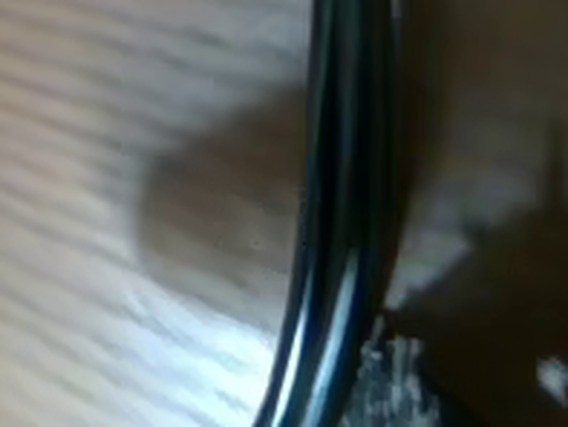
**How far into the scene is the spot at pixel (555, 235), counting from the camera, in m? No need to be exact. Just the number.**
0.09

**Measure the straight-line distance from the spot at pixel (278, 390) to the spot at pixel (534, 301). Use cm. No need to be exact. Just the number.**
3

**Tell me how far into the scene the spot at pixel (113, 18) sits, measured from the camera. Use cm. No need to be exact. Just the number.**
10

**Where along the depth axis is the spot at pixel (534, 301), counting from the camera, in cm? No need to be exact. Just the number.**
9

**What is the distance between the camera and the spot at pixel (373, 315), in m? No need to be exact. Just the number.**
0.10

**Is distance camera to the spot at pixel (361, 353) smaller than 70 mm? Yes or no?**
No.

